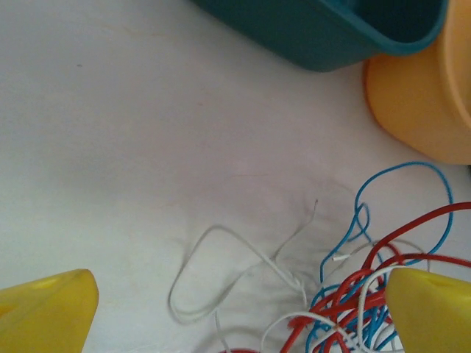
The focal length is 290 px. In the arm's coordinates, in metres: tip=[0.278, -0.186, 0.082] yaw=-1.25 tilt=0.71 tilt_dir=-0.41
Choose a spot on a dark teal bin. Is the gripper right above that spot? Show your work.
Dark teal bin: at (321, 34)
Spot straight below the gripper: (176, 249)
Gap right in the picture ~ 0.057 m
Gap up in the picture ~ 0.106 m
Picture right, in the arm's axes = (cos(yaw), sin(yaw)) = (cos(-1.25), sin(-1.25)) = (0.315, -0.949)
Picture up, in the arm's axes = (-sin(yaw), cos(yaw)) = (0.949, 0.315)
Move = gap right * picture right + gap up * picture up = 0.057 * (0.315, -0.949) + 0.106 * (0.949, 0.315) = (0.119, -0.021) m
New position = tip + move = (0.278, -0.186) + (0.119, -0.021) = (0.397, -0.207) m
Length of the move = sqrt(0.119**2 + (-0.021)**2) = 0.121 m
Lined up (within 0.02 m)? 0.121 >= 0.02, so no
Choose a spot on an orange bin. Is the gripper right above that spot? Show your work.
Orange bin: at (417, 93)
Spot straight below the gripper: (176, 249)
Gap right in the picture ~ 0.141 m
Gap up in the picture ~ 0.091 m
Picture right, in the arm's axes = (cos(yaw), sin(yaw)) = (cos(-1.25), sin(-1.25)) = (0.315, -0.949)
Picture up, in the arm's axes = (-sin(yaw), cos(yaw)) = (0.949, 0.315)
Move = gap right * picture right + gap up * picture up = 0.141 * (0.315, -0.949) + 0.091 * (0.949, 0.315) = (0.131, -0.105) m
New position = tip + move = (0.278, -0.186) + (0.131, -0.105) = (0.409, -0.291) m
Length of the move = sqrt(0.131**2 + (-0.105)**2) = 0.168 m
Lined up (within 0.02 m)? 0.168 >= 0.02, so no
